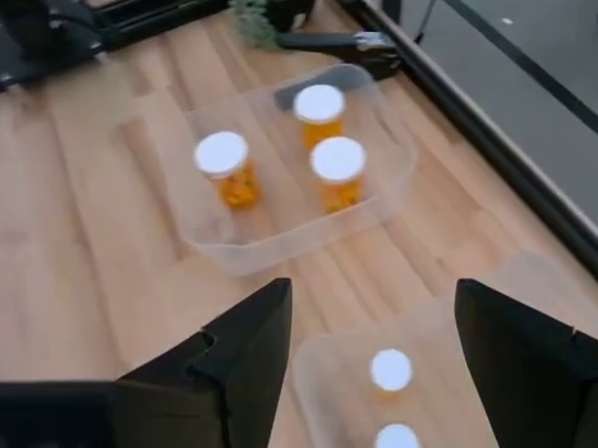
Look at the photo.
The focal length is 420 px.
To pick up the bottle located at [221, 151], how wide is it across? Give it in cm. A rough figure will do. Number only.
4
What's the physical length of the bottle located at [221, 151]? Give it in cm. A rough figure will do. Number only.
7
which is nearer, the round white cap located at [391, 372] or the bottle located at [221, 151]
round white cap
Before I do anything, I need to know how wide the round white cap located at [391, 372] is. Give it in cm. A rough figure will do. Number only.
3
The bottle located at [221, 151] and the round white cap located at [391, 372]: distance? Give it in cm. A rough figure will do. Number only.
23
